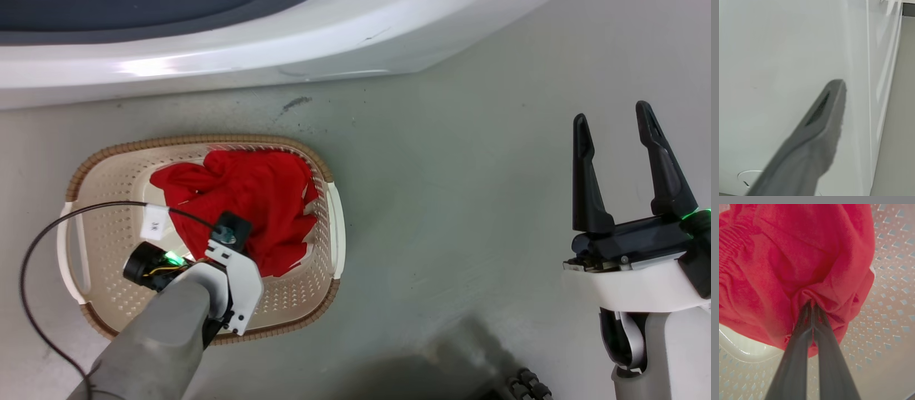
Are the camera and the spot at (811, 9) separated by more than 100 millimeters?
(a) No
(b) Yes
b
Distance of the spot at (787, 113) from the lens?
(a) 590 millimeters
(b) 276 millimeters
b
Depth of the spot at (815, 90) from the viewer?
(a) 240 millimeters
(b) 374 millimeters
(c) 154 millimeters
a
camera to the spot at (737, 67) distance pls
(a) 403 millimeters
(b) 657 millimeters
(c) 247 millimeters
c
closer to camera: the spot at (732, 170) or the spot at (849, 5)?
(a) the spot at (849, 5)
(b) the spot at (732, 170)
a
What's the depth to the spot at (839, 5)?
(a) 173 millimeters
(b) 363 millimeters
a
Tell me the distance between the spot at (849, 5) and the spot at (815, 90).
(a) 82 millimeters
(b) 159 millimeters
a
